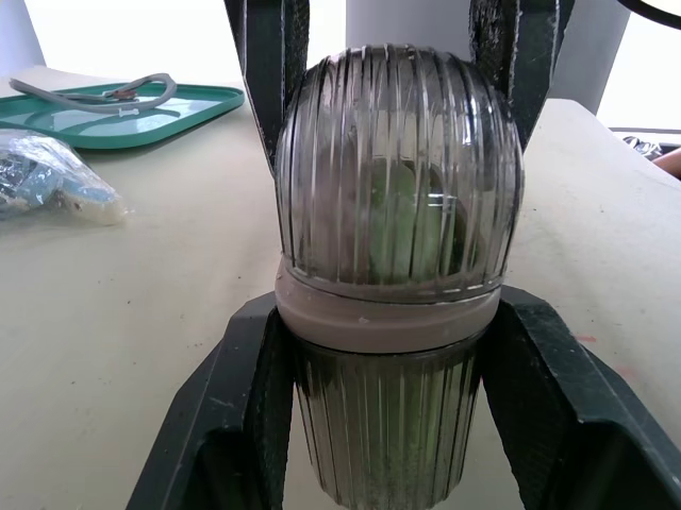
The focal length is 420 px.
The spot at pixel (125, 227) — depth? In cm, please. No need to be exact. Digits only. 26
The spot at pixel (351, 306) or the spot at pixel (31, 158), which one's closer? spot at pixel (351, 306)
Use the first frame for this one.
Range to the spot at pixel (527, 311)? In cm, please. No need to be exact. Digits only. 7
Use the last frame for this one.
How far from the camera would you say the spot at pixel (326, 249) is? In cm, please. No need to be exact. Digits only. 6
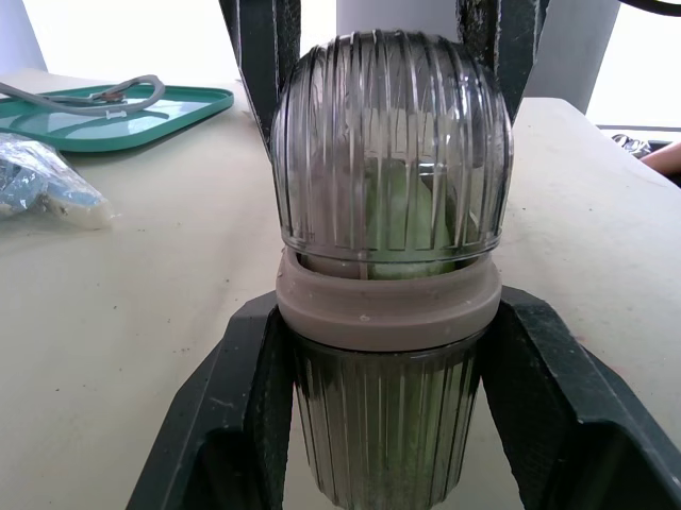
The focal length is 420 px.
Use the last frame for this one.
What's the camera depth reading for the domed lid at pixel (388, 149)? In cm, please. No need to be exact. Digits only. 6
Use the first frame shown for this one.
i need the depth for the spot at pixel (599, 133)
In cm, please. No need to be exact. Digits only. 43
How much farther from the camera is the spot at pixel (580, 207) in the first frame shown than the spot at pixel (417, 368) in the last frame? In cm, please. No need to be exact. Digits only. 21
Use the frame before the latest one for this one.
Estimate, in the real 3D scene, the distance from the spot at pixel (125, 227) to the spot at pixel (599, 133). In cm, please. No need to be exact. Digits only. 45
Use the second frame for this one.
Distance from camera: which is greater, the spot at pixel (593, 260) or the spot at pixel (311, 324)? spot at pixel (593, 260)
